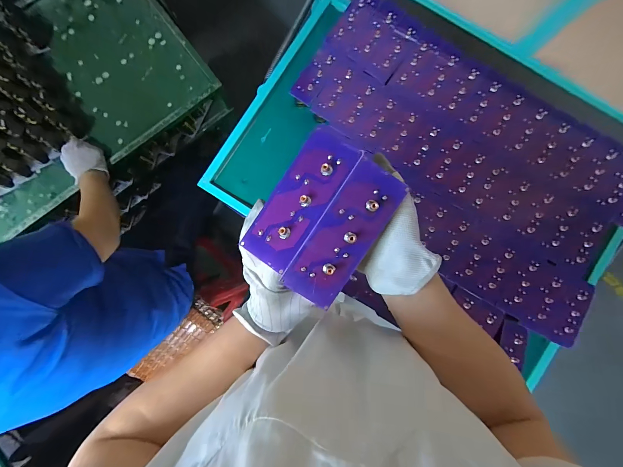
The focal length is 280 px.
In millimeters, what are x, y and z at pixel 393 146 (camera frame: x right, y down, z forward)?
(173, -184, 599)

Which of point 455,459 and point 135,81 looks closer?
point 455,459

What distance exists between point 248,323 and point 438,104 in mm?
579

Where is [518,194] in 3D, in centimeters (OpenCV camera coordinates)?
(43.3, -8.2, 59.4)

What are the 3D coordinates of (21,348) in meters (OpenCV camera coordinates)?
(-0.410, 0.162, 0.401)

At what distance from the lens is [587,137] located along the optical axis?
1.906ft

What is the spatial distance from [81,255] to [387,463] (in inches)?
21.52

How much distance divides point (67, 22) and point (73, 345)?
3.048 ft

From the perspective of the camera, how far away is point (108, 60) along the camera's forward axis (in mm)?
818

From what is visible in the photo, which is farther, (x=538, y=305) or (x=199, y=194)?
(x=199, y=194)

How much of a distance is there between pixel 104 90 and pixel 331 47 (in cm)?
66.5

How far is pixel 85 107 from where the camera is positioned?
0.792 metres

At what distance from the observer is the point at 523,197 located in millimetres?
594

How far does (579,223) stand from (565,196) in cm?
6.3

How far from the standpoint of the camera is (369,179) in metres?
0.256

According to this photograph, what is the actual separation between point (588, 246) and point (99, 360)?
3.215 ft

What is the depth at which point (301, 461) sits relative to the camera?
158mm

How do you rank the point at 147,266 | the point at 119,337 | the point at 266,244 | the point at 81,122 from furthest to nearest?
the point at 81,122 > the point at 147,266 > the point at 119,337 > the point at 266,244

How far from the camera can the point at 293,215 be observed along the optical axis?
267 millimetres

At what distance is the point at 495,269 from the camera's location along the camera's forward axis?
1.905ft

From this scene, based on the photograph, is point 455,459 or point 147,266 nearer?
point 455,459

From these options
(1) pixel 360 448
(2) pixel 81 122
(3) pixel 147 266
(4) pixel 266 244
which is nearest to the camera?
(1) pixel 360 448

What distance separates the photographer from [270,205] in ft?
0.900
